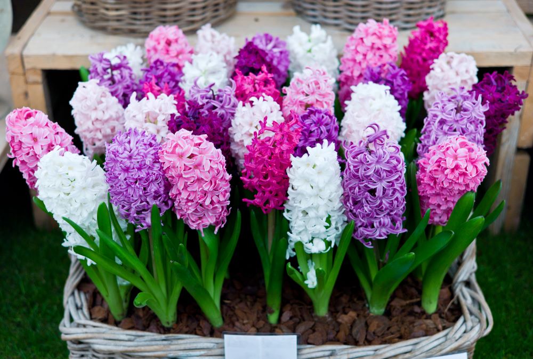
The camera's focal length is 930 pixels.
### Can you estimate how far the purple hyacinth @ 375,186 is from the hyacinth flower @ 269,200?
The segment joining the hyacinth flower @ 269,200 and the purple hyacinth @ 375,186 has a length of 0.14 metres.

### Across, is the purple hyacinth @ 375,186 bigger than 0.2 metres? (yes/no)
No

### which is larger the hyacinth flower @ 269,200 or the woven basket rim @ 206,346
In the comparison of the hyacinth flower @ 269,200 and the woven basket rim @ 206,346, the larger is the woven basket rim.

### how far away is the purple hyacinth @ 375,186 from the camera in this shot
Seen from the camera, the purple hyacinth @ 375,186 lies at a depth of 1.16 metres.

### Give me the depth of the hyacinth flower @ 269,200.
Measured from the camera, the hyacinth flower @ 269,200 is 1.21 metres away.

